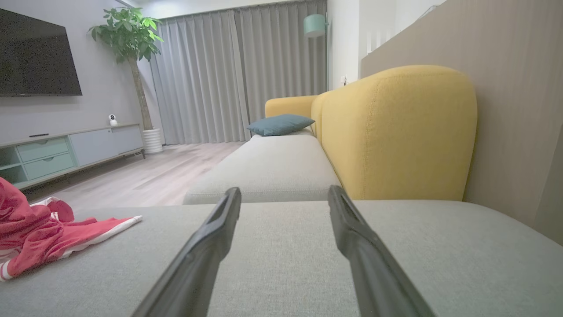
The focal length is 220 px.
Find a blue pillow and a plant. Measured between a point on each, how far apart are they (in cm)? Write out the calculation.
Blue pillow: pixel (282, 124), depth ≈ 177.7 cm
Plant: pixel (128, 34), depth ≈ 272.9 cm
Gap across the image ≈ 245.9 cm
Depth gap = 272.9 - 177.7 = 95.2 cm
Straight-line distance = sqrt(gap across the image^2 + depth gap^2) = sqrt(245.9^2 + 95.2^2) = 263.7 cm
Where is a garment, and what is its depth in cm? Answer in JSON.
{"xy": [42, 234], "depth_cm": 35.3}
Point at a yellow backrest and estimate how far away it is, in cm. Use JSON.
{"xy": [396, 119], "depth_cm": 54.2}
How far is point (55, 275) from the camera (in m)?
0.31
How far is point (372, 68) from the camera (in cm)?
142.3
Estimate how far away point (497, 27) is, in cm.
48.0
